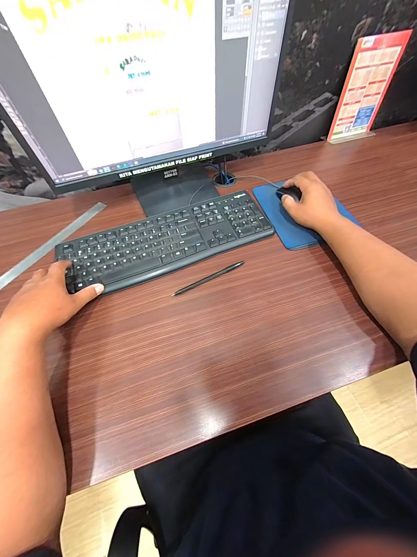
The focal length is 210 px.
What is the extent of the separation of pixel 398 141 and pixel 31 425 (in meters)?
1.03

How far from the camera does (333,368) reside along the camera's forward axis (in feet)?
1.03

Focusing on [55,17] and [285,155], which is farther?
[285,155]

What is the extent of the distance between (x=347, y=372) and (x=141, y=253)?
400 mm

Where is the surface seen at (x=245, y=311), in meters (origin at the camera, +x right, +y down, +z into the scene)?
(0.063, 0.057, 0.364)

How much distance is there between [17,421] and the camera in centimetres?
22.6

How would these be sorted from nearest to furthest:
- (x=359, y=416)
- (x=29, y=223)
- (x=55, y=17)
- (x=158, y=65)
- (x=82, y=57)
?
1. (x=55, y=17)
2. (x=82, y=57)
3. (x=158, y=65)
4. (x=29, y=223)
5. (x=359, y=416)

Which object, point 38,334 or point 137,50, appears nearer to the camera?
point 38,334

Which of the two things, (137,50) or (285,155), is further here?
(285,155)

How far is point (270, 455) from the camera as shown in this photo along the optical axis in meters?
0.33

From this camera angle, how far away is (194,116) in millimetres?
422

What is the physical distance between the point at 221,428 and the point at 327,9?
2.650ft

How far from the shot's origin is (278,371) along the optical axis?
31.3cm

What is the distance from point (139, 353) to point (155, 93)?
44.6cm

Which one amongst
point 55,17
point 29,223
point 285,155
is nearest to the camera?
point 55,17

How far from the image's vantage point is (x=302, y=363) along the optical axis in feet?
1.05

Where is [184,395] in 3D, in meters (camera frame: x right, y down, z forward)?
(-0.034, 0.166, 0.301)

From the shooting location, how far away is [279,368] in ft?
1.04

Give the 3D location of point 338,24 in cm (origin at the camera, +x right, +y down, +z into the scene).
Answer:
(28.5, -55.6, 46.4)

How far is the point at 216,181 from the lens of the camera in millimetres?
582

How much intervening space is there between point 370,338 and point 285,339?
132 mm

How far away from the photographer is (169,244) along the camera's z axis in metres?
0.43

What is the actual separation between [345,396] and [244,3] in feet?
4.17
